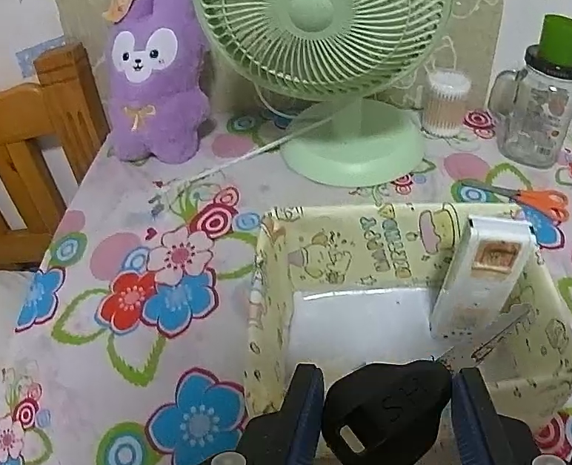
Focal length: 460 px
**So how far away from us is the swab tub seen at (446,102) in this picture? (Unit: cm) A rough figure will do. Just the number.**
52

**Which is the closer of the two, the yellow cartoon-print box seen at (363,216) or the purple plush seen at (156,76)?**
yellow cartoon-print box

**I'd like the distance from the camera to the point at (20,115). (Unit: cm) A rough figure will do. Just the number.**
59

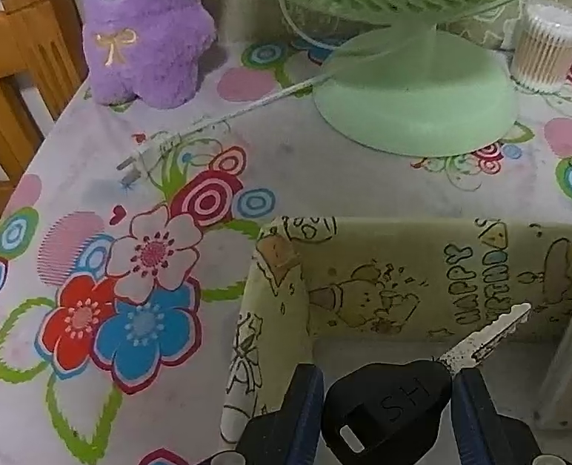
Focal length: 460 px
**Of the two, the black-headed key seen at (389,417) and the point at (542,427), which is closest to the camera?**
black-headed key seen at (389,417)

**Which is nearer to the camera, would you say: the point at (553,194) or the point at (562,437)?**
point at (562,437)

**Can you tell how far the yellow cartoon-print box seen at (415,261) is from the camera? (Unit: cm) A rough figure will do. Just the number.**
17

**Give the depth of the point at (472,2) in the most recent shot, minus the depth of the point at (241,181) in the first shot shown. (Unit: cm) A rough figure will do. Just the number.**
-31

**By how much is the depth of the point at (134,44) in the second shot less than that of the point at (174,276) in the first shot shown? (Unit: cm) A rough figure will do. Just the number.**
8

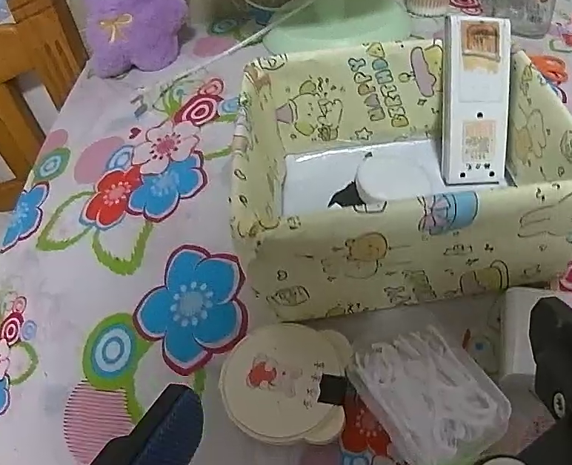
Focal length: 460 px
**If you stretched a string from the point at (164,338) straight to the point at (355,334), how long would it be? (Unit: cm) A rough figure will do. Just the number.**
13

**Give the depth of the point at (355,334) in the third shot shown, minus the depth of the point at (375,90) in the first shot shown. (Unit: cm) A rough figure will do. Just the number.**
-14

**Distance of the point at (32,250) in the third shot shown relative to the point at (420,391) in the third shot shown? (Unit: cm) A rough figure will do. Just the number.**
35

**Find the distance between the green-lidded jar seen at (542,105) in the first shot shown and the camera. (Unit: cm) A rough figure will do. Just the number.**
44

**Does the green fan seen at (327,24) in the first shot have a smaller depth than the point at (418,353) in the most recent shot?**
No

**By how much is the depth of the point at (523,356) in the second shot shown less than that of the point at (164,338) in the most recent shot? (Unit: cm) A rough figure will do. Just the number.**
9

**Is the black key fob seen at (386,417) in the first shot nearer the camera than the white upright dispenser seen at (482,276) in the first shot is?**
Yes

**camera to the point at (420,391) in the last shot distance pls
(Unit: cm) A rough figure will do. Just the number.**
22

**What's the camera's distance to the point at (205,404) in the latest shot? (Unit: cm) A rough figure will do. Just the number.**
26

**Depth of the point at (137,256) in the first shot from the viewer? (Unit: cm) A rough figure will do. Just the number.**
45

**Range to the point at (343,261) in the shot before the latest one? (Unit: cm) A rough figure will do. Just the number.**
18

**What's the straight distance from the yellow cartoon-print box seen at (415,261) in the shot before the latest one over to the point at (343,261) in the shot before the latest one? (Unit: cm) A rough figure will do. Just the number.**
3

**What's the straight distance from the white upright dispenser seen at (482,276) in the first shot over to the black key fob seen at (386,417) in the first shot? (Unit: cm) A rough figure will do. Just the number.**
20

